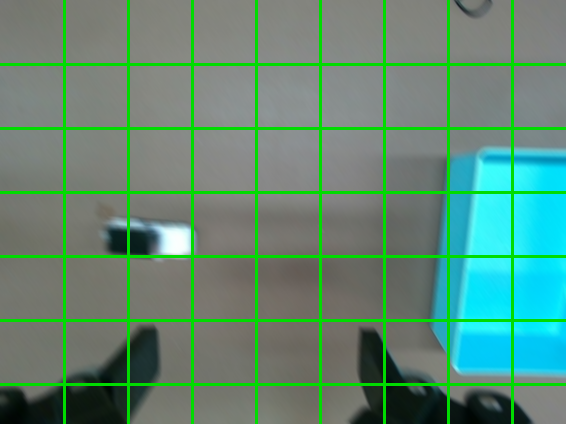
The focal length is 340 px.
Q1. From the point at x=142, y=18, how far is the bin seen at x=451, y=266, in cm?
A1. About 59.5 cm

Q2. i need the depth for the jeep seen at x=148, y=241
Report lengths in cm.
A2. About 47.7 cm

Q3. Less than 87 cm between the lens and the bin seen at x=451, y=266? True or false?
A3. True

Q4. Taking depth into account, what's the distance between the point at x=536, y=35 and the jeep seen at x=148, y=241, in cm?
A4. About 64.6 cm

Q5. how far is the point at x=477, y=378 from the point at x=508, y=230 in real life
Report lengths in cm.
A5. About 27.2 cm

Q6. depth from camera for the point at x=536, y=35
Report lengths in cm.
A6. About 51.0 cm

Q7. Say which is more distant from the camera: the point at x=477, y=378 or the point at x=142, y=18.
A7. The point at x=477, y=378

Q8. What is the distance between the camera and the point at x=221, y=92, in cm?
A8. About 52.5 cm

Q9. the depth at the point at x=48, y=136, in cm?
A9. About 53.7 cm

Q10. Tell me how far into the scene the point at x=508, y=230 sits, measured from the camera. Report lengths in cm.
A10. About 55.8 cm

